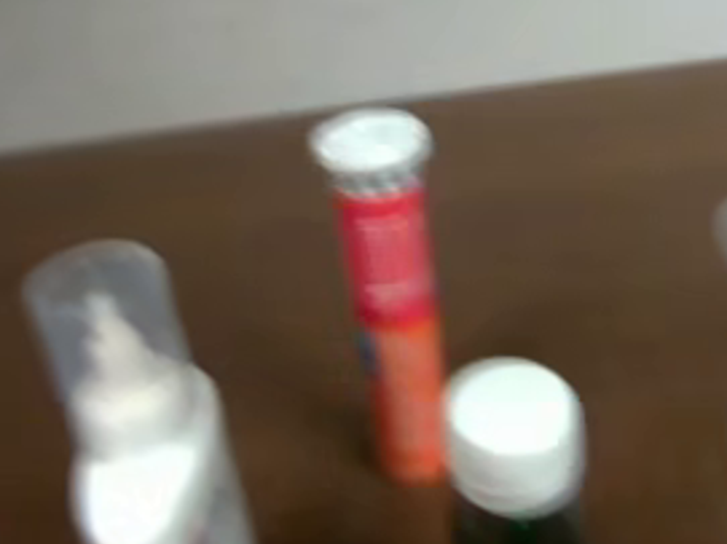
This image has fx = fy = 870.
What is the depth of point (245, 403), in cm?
36.5
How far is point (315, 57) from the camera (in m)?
0.62
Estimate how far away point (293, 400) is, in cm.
36.4
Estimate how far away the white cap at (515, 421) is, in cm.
19.1
